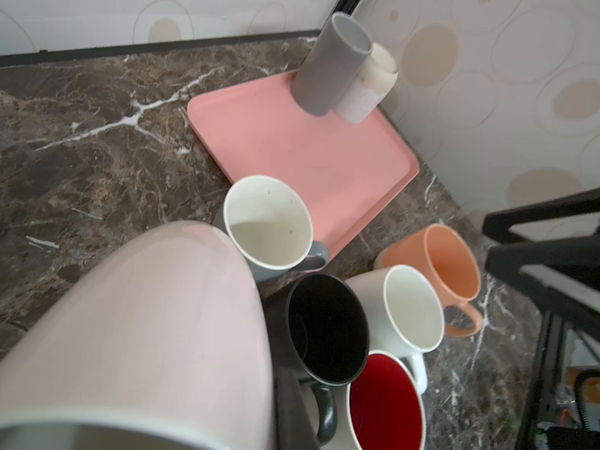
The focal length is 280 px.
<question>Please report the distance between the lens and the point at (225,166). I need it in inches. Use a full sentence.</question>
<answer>Looking through the camera, the point at (225,166) is about 13.4in away.</answer>
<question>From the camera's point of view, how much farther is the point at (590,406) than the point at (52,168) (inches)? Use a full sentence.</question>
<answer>Relative to the point at (52,168), the point at (590,406) is further back by 9.9in.</answer>
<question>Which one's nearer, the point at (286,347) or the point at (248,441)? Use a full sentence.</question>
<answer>Checking the point at (286,347) against the point at (248,441), the one with less depth is the point at (248,441).</answer>
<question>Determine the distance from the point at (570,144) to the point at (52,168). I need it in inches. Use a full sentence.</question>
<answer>Going straight from the point at (570,144) to the point at (52,168) covers 30.2in.</answer>
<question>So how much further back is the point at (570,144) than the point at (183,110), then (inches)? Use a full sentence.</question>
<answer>Along the optical axis, the point at (570,144) lies beyond the point at (183,110) by 7.5in.</answer>
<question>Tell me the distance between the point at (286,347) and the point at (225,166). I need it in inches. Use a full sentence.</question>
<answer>The actual distance between the point at (286,347) and the point at (225,166) is close to 8.8in.</answer>
